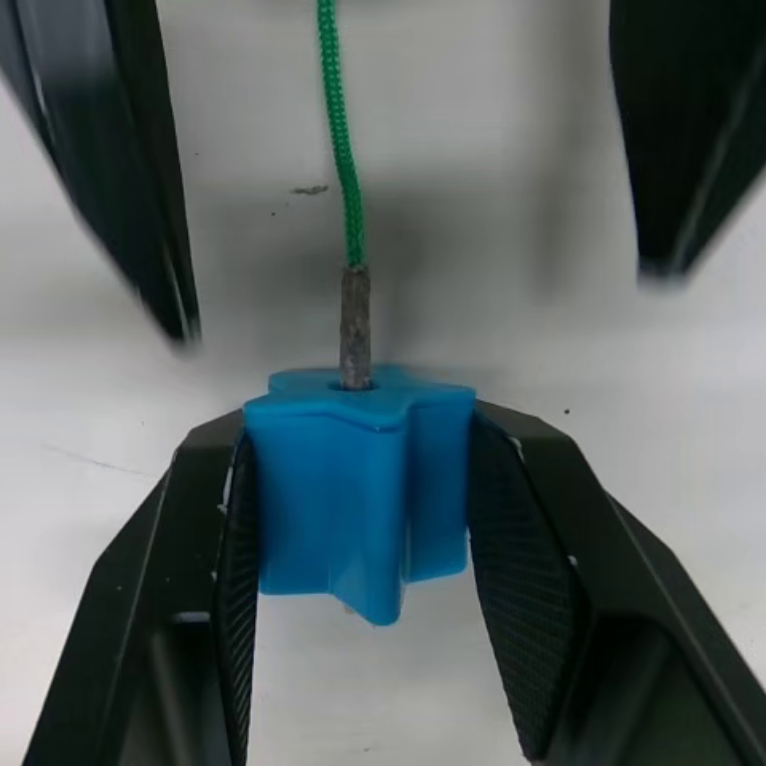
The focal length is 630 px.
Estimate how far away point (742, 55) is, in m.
0.064
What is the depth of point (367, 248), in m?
0.104
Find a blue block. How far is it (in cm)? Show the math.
Position in the image: (363, 469)
Edges: (348, 605), (360, 393)
Size in the image = sqrt((360 - 348)^2 + (605 - 393)^2) = 212 px
Physical size ≈ 2.8 cm
Distance from the camera = focal length * physical size / size in the image = 630 * 2.8 / 212 = 8.3 cm
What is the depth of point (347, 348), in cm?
9.4
